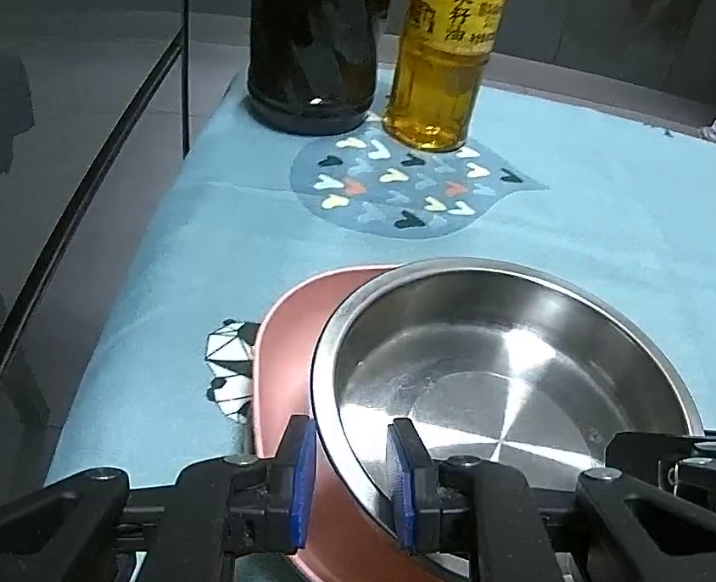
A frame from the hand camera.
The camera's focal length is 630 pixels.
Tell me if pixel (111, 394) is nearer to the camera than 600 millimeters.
yes
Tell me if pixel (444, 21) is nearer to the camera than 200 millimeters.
no
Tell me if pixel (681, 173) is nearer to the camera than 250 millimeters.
no
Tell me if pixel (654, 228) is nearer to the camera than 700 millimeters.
yes
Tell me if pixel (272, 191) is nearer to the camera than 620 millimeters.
yes
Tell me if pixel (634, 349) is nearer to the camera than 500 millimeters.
yes
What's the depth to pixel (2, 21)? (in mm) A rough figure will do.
291
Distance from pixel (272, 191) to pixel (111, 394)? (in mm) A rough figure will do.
146
